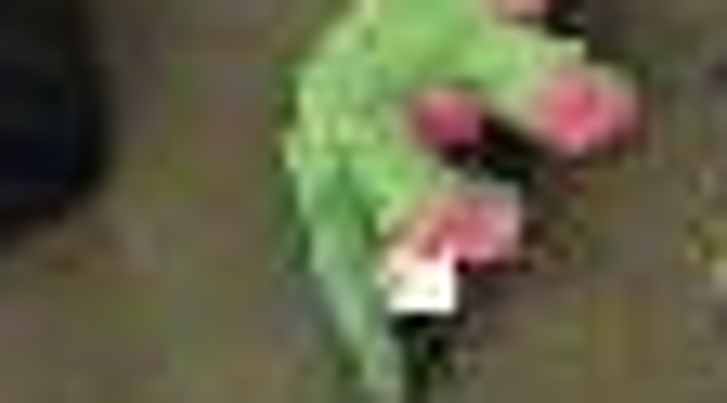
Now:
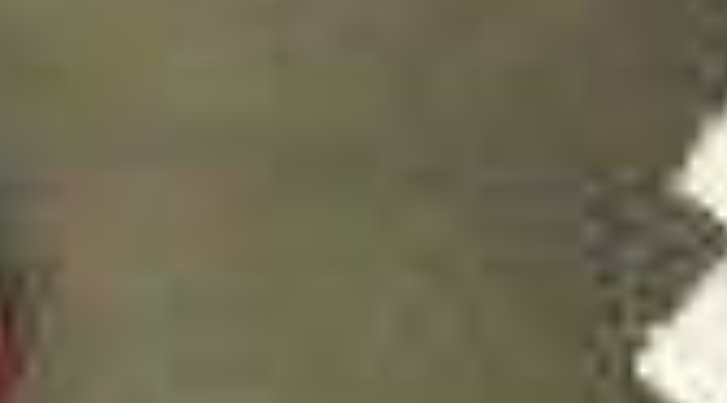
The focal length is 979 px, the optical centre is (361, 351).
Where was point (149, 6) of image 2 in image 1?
out of view
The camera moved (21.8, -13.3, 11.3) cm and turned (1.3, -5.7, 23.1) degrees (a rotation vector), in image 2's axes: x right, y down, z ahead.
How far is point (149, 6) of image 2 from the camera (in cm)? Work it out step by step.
Same point in image 1: out of view, so can't triangulate
Depth by eye ~ 25.8 cm
